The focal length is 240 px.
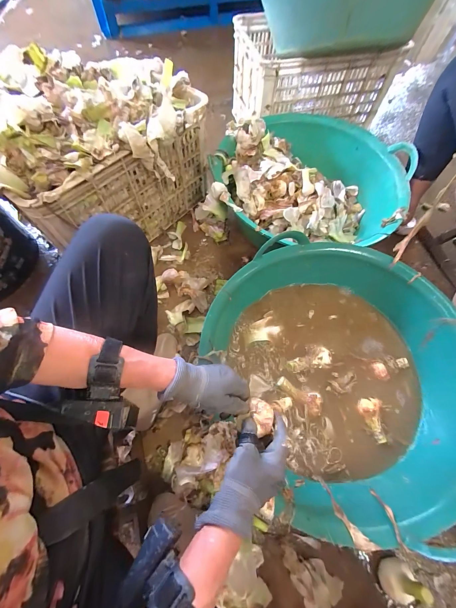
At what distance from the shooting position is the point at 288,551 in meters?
0.493

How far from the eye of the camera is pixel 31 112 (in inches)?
19.29

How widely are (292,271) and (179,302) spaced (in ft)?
1.079

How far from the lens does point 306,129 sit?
851 millimetres

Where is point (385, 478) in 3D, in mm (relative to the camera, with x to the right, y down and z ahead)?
(304, 337, 472)

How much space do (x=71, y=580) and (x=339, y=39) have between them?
1.239m

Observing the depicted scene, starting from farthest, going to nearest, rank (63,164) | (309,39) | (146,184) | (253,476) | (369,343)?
(309,39)
(146,184)
(369,343)
(63,164)
(253,476)

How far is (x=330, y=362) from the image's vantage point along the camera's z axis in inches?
22.26

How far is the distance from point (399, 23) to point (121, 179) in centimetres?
92.8

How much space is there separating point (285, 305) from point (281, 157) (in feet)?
1.639

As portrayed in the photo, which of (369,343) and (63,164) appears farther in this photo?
(369,343)

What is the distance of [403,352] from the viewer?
1.951 ft

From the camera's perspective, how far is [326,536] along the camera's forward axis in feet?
1.198

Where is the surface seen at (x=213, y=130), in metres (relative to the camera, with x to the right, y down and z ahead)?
(-0.073, -0.872, 1.229)

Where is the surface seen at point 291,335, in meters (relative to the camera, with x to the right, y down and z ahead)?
(0.154, 0.077, 0.592)

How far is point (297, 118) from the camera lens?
33.66 inches

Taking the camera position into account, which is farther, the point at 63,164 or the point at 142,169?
the point at 142,169

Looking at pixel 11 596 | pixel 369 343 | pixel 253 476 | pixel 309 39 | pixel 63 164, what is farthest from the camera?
pixel 309 39

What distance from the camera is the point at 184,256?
2.539 feet

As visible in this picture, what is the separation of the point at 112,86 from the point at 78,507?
2.642ft

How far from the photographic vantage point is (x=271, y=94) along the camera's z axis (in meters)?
0.844

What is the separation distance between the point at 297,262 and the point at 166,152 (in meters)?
0.464
